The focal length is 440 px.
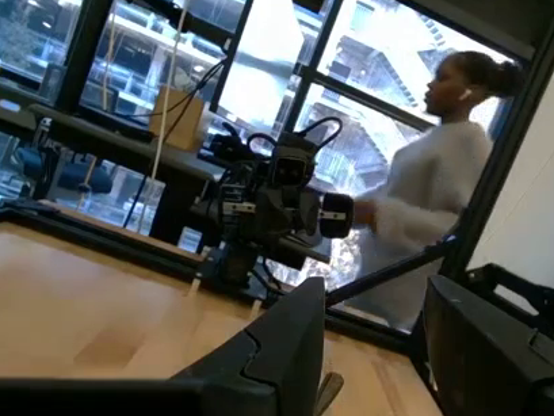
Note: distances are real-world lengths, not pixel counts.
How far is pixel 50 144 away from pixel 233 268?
0.63 m

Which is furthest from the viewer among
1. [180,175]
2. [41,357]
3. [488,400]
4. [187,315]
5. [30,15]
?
[30,15]

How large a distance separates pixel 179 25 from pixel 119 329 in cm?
90.0

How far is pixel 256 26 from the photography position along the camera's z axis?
3.307 feet

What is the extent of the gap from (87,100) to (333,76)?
2155 millimetres

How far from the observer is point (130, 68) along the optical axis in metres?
2.82

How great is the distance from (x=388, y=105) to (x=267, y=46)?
6.926 ft

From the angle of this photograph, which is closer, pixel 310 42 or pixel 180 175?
pixel 180 175

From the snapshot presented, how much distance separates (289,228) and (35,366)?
311 mm

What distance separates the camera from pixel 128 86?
2.84m

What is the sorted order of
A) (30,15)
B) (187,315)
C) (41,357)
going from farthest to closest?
1. (30,15)
2. (187,315)
3. (41,357)

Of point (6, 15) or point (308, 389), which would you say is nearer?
point (308, 389)

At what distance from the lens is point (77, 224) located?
77.8cm

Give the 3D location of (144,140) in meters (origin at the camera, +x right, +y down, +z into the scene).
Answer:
(-0.318, -0.164, 1.129)

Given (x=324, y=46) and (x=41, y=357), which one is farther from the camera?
(x=324, y=46)

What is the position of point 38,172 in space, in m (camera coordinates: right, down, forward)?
(-1.104, -0.163, 2.221)

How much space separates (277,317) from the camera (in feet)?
0.26

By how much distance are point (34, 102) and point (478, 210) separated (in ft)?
5.39

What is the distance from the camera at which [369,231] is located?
1072mm

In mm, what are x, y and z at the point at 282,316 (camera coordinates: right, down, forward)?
(1, 20, 79)

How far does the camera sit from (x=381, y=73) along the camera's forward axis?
3.03 metres

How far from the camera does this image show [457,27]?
9.530 ft

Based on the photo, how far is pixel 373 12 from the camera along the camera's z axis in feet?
9.69
